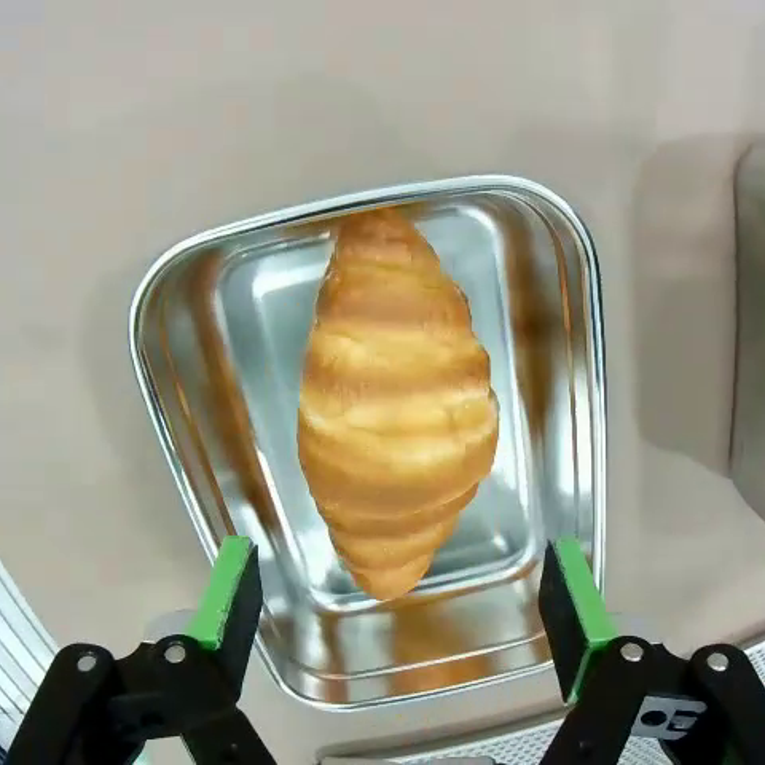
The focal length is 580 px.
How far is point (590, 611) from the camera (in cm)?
10.6
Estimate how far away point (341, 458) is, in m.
0.173
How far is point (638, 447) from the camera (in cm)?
23.9
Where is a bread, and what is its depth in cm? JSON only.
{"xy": [396, 402], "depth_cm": 16.9}
